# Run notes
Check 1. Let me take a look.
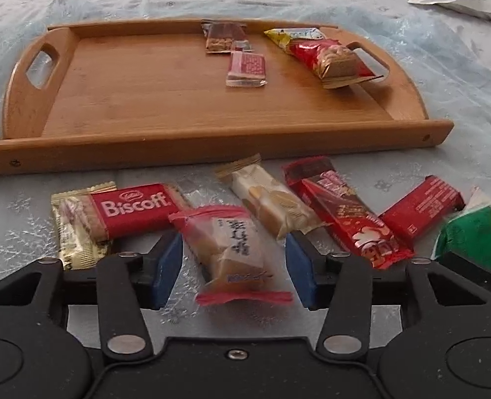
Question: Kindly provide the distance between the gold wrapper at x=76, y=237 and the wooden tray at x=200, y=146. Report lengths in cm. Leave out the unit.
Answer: 9.8

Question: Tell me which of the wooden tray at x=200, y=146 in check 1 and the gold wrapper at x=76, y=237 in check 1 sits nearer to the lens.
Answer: gold wrapper

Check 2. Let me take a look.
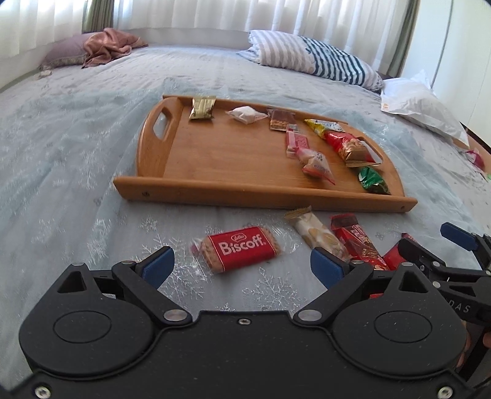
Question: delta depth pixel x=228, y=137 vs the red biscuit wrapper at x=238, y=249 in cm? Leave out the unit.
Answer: 14.4

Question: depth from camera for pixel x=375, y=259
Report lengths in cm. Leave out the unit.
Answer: 17.3

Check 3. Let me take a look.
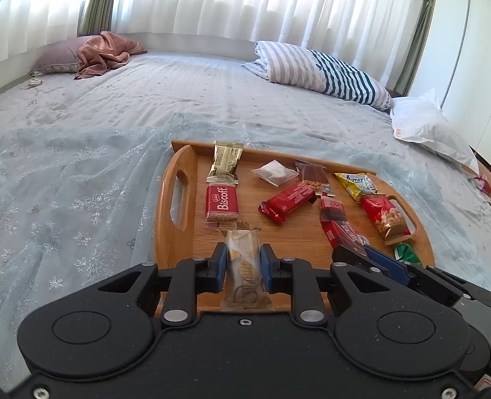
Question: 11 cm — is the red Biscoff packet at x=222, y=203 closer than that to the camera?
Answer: no

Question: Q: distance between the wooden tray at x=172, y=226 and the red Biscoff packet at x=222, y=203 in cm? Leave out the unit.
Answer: 7.2

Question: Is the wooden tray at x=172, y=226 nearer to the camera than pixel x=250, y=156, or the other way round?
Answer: wooden tray at x=172, y=226

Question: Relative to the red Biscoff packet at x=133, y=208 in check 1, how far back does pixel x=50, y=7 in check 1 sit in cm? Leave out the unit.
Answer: 19.6

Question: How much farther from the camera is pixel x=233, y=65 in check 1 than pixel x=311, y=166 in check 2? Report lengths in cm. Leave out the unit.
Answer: 7.6

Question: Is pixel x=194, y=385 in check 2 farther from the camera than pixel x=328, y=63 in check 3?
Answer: no

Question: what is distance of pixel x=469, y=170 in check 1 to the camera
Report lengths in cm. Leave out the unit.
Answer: 26.8

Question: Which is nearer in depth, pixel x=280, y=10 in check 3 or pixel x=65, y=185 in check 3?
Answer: pixel x=65, y=185 in check 3

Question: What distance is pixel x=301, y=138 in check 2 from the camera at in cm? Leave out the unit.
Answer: 34.1

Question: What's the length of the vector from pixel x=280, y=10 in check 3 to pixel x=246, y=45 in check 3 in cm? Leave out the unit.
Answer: 33.9

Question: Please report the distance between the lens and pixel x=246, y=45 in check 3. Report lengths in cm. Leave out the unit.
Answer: 126.1

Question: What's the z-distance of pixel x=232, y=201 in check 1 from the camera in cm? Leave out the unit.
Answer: 22.2

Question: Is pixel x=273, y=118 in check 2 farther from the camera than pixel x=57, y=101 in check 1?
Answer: yes

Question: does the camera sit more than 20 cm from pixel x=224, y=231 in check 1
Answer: no

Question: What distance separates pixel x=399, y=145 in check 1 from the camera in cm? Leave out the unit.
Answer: 27.7

